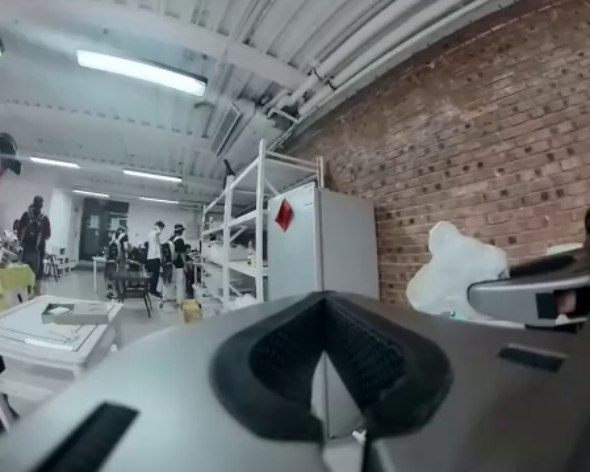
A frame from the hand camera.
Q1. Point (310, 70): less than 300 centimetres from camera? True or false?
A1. true

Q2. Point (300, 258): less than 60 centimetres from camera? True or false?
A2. false

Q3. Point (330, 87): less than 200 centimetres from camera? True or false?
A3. true

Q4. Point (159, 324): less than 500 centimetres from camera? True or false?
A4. true

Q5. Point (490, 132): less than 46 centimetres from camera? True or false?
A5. false

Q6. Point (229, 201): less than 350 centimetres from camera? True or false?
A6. true

